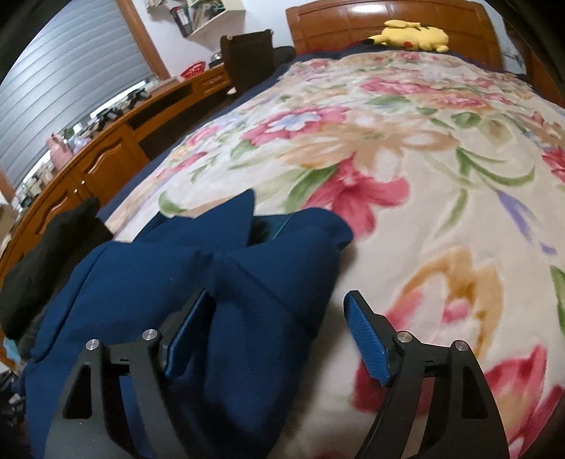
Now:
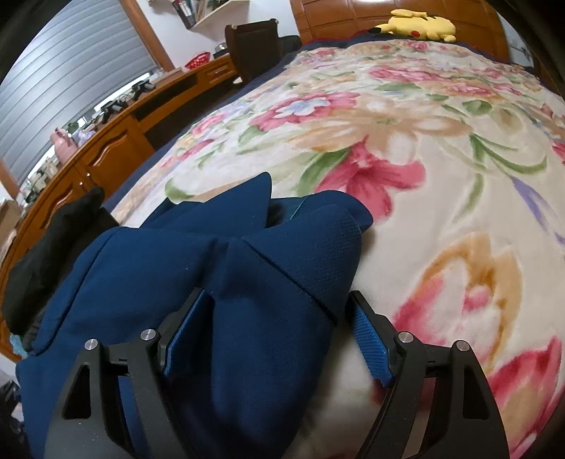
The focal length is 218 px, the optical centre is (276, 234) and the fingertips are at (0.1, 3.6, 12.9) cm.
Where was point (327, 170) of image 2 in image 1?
[314, 187]
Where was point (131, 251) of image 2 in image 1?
[124, 265]
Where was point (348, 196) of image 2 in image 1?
[332, 214]
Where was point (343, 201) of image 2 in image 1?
[324, 221]
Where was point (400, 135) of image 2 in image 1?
[387, 151]
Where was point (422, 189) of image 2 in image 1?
[405, 205]
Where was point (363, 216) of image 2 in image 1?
[342, 236]
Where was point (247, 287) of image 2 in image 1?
[234, 300]
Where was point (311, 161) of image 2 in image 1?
[300, 178]
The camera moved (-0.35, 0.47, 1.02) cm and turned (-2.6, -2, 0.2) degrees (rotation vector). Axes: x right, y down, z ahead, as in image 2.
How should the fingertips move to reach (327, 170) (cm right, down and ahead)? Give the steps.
In image 1: (314, 187)
Lens distortion: small
With the camera's turn undone = (314, 187) rotated by (2.6, 2, -0.2) degrees = (322, 176)
Parallax in y = 176 − 170 = 6 px, too small to triangulate
Estimated depth ≈ 20.3 cm
Right of the camera ≈ 5.0 cm
Down from the camera ≈ -6.3 cm
Offset = (right, down, depth) − fingertips = (5.0, -6.3, 20.3) − (0.1, 3.6, 12.9) = (4.9, -9.9, 7.4) cm
Would closing now pinch that exact spot? no
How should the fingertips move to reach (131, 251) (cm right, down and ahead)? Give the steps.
In image 1: (124, 265)
Lens distortion: too large to triangulate
Estimated depth ≈ 13.9 cm
Right of the camera ≈ -11.0 cm
Down from the camera ≈ 1.3 cm
Offset = (right, down, depth) − fingertips = (-11.0, 1.3, 13.9) − (0.1, 3.6, 12.9) = (-11.1, -2.3, 1.0) cm
Would closing now pinch that exact spot? no
